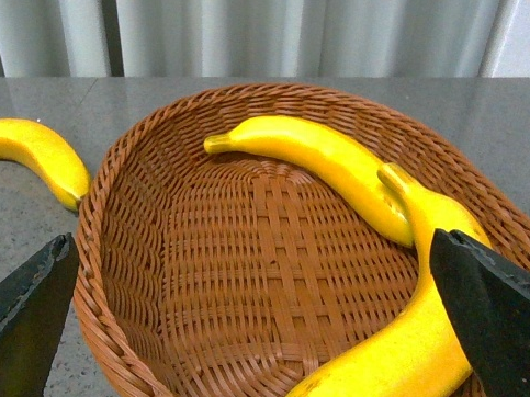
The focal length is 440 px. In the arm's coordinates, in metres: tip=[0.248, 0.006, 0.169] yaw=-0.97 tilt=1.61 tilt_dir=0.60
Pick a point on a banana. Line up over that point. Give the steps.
Banana: at (25, 142)
Spot straight below the gripper: below the picture
Offset right in the picture ~ -0.176 m
Offset up in the picture ~ 0.272 m
Picture right, in the arm's axes = (cos(yaw), sin(yaw)) = (cos(-0.97), sin(-0.97)) = (0.565, -0.825)
Picture up, in the arm's axes = (-sin(yaw), cos(yaw)) = (0.825, 0.565)
Move = offset right * picture right + offset up * picture up = -0.176 * (0.565, -0.825) + 0.272 * (0.825, 0.565) = (0.125, 0.299) m
Target = tip + move = (0.248, 0.006) + (0.125, 0.299) = (0.373, 0.305) m
Distance to move = sqrt(0.125**2 + 0.299**2) = 0.324 m
Lined up to begin with (within 0.02 m)? 0.324 >= 0.02, so no
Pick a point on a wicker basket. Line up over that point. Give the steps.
Wicker basket: at (230, 275)
Spot straight below the gripper: below the picture
Offset right in the picture ~ 0.004 m
Offset up in the picture ~ 0.133 m
Picture right, in the arm's axes = (cos(yaw), sin(yaw)) = (cos(-0.97), sin(-0.97)) = (0.565, -0.825)
Picture up, in the arm's axes = (-sin(yaw), cos(yaw)) = (0.825, 0.565)
Move = offset right * picture right + offset up * picture up = 0.004 * (0.565, -0.825) + 0.133 * (0.825, 0.565) = (0.112, 0.072) m
Target = tip + move = (0.248, 0.006) + (0.112, 0.072) = (0.360, 0.078) m
Distance to move = sqrt(0.112**2 + 0.072**2) = 0.133 m
Lined up to begin with (within 0.02 m)? 0.133 >= 0.02, so no
